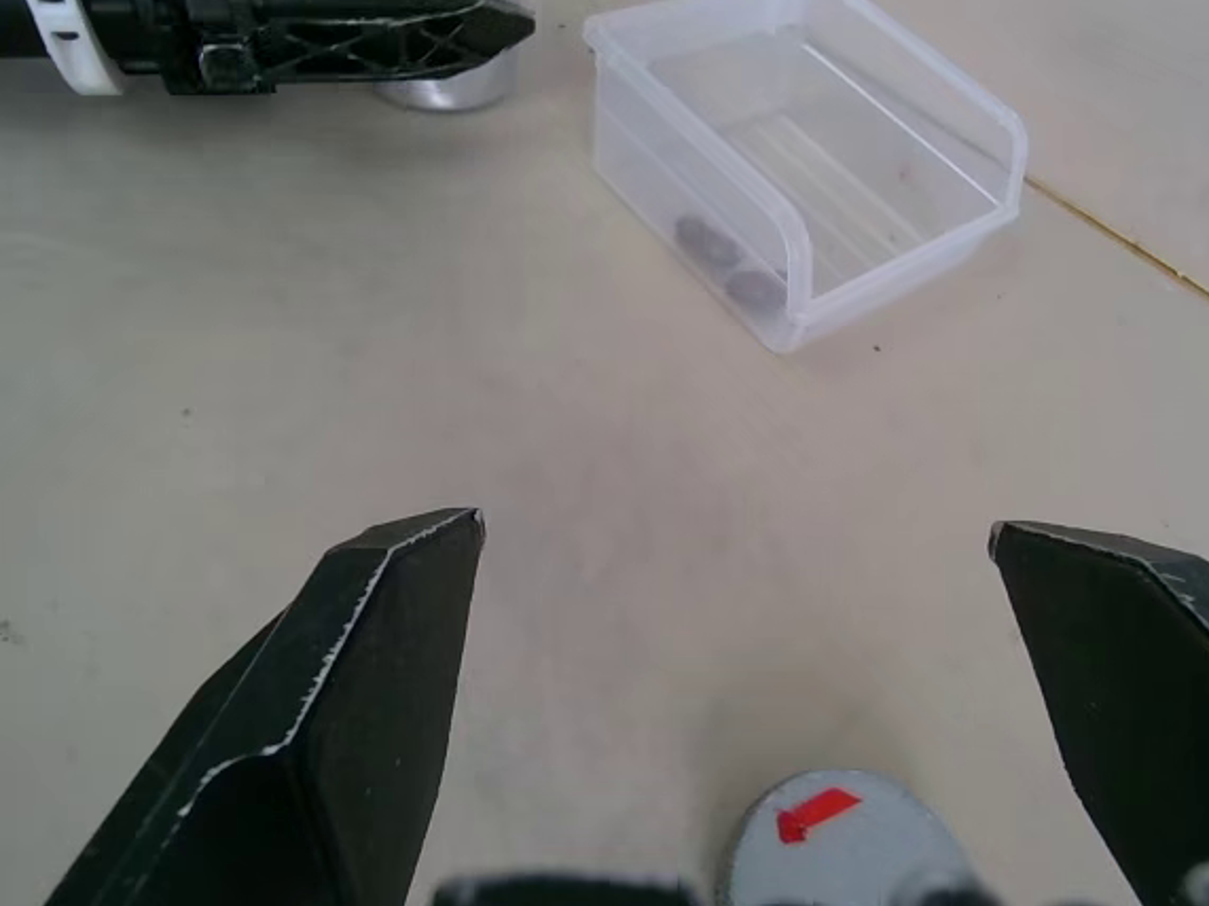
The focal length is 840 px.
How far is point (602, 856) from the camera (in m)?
0.15
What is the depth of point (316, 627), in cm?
6.6
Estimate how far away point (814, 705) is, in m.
0.18
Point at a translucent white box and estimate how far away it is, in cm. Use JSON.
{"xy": [820, 164], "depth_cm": 28.2}
